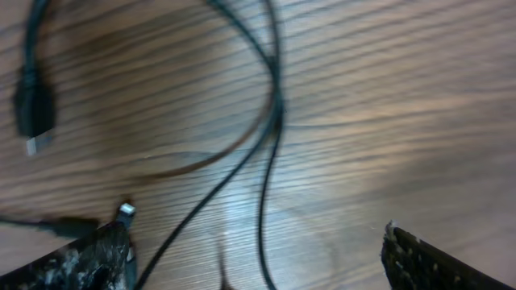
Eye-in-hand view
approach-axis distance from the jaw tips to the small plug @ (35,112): 0.058 meters
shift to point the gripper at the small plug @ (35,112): 0.116 meters to the left, 0.028 meters up
